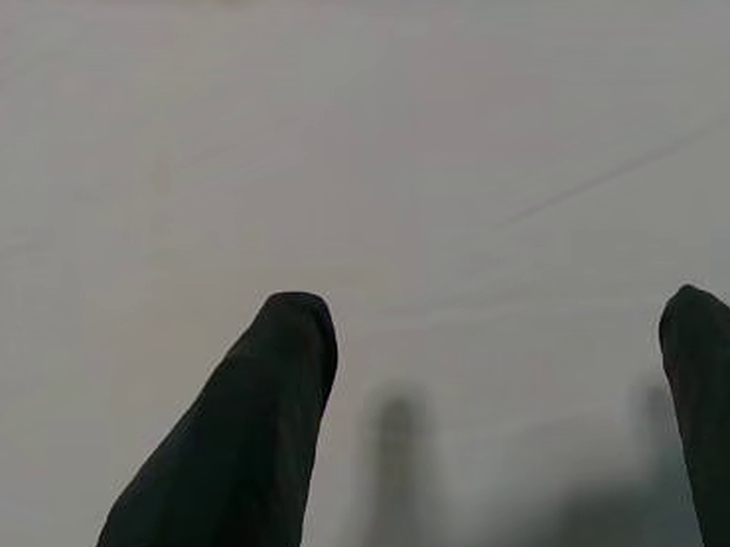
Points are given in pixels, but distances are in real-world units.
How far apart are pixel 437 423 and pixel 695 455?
0.314ft

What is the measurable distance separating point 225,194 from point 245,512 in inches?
6.41

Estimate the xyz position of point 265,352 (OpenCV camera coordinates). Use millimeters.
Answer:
(-11, 8, 89)

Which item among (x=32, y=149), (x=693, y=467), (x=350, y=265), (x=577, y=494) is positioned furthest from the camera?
(x=32, y=149)

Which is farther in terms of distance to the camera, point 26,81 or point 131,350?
point 26,81

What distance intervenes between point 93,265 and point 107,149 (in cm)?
4.0

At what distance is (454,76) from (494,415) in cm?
9.6

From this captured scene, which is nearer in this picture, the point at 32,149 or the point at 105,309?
the point at 105,309

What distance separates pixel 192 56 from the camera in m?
0.257

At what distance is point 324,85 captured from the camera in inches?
9.19

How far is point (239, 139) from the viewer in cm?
23.4

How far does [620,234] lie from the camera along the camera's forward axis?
185 mm

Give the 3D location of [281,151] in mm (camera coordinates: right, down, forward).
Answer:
(-23, -34, 227)

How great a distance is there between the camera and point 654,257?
0.590 feet

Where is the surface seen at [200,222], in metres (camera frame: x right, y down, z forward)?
(-0.044, -0.014, 0.224)

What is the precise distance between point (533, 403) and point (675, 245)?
0.159 feet

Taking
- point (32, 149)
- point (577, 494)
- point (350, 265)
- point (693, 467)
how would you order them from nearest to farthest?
point (693, 467), point (577, 494), point (350, 265), point (32, 149)

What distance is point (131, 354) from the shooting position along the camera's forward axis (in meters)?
0.212

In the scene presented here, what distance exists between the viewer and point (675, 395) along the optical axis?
97 mm

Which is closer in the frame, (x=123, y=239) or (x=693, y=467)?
(x=693, y=467)

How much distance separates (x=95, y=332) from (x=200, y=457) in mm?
154

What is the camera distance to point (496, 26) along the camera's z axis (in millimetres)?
224

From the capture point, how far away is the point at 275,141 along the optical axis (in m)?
0.229
